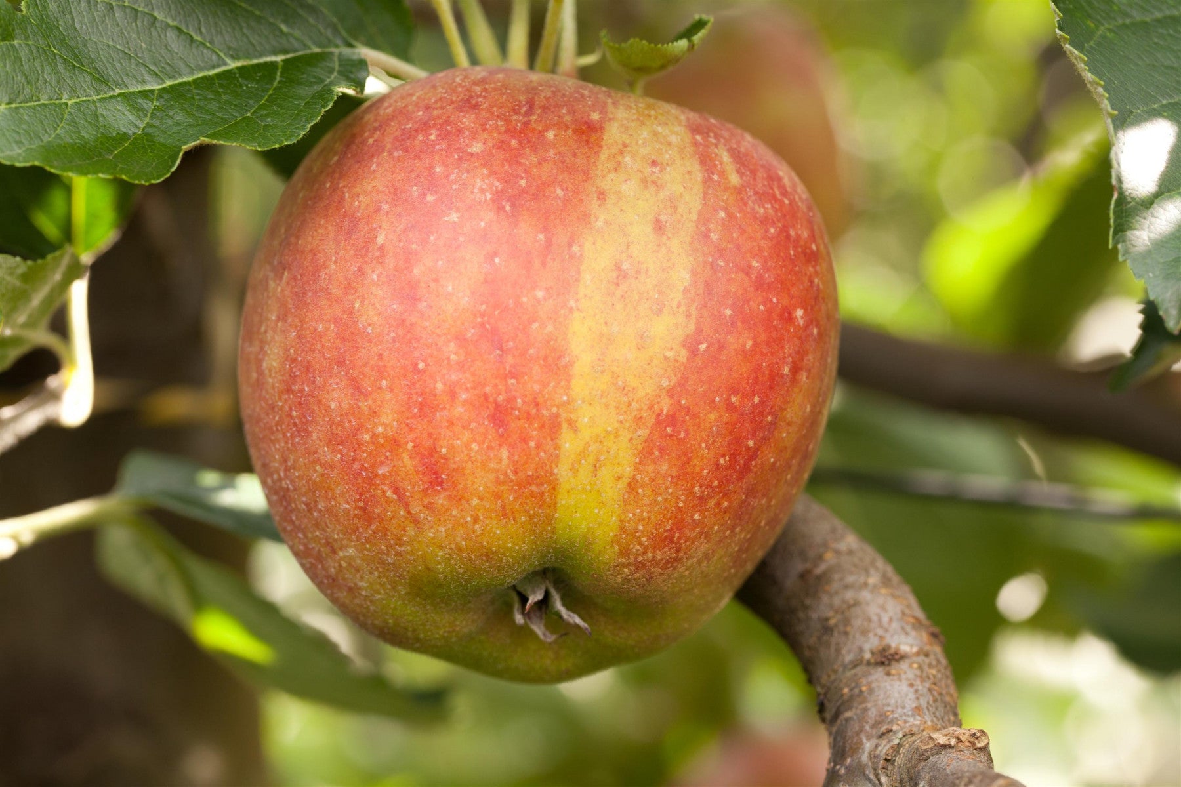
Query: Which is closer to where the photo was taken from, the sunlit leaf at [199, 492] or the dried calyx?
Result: the dried calyx
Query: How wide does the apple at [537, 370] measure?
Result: 7.1 cm
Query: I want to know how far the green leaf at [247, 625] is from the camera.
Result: 25.8 cm
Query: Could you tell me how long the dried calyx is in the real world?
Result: 1.1 cm
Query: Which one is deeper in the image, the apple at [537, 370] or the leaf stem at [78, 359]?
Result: the leaf stem
